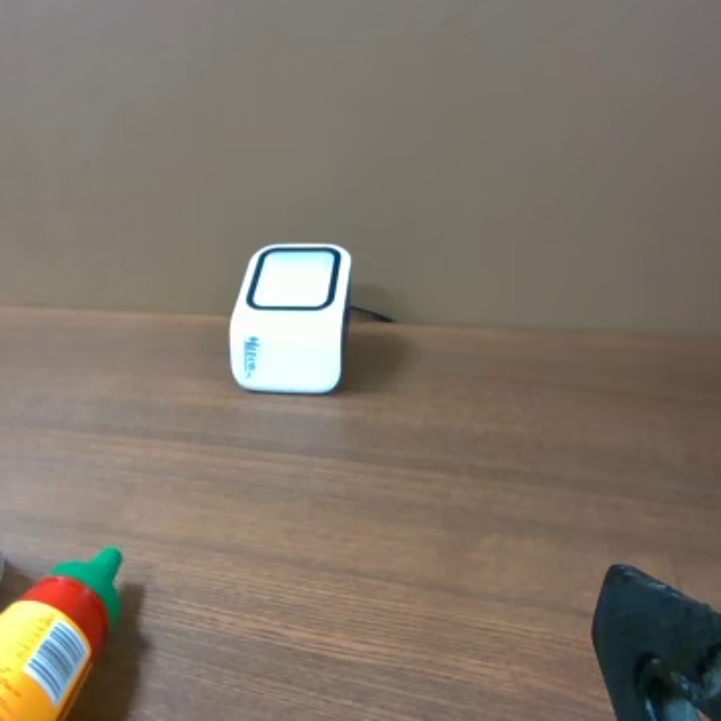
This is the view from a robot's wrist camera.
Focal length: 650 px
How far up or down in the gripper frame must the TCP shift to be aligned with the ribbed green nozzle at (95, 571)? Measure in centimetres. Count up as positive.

-15

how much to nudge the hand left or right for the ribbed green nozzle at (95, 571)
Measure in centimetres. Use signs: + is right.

-9

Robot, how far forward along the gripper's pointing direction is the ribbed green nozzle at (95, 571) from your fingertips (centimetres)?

17

